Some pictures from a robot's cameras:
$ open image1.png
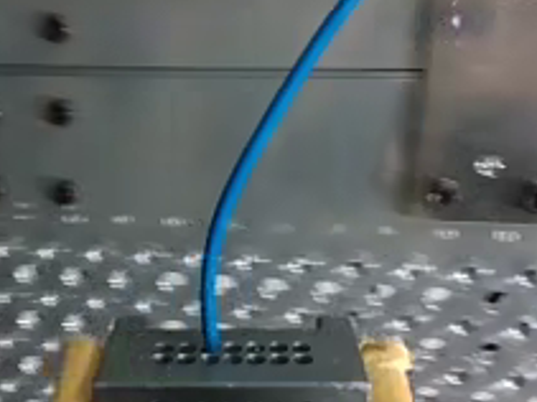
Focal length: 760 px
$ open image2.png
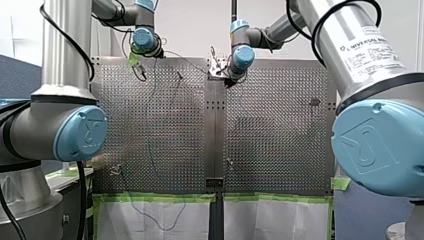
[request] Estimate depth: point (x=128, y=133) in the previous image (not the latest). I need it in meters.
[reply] 0.285
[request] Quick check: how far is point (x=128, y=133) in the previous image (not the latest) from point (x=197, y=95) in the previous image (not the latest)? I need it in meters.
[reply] 0.030
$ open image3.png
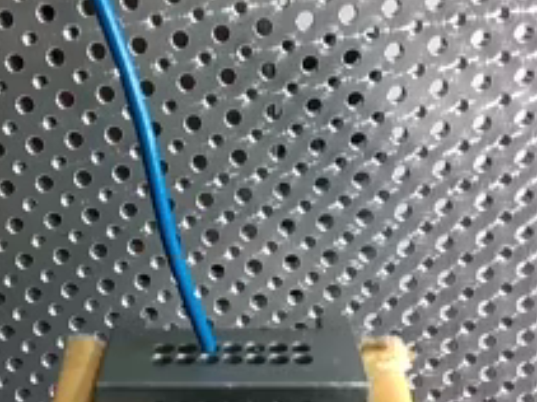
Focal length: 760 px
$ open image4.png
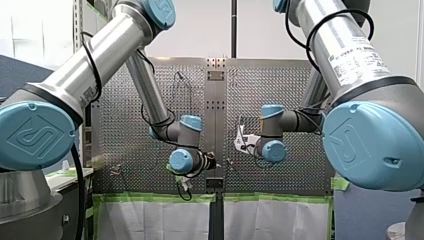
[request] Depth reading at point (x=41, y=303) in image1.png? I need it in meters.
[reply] 0.305
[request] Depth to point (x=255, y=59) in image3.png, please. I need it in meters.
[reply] 0.372
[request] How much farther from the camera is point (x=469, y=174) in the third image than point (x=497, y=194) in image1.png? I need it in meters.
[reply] 0.128
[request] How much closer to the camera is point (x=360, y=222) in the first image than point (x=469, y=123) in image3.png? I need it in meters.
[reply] 0.106
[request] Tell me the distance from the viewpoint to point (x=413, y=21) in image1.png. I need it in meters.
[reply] 0.264
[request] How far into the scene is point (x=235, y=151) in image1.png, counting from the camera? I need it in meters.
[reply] 0.281
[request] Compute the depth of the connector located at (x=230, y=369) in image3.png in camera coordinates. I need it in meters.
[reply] 0.112
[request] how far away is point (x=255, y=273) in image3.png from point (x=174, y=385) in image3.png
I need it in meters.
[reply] 0.296
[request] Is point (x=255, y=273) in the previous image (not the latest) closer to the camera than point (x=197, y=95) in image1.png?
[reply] no
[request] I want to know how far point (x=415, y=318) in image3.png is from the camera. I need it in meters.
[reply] 0.418
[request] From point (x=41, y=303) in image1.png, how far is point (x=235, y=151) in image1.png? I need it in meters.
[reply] 0.103
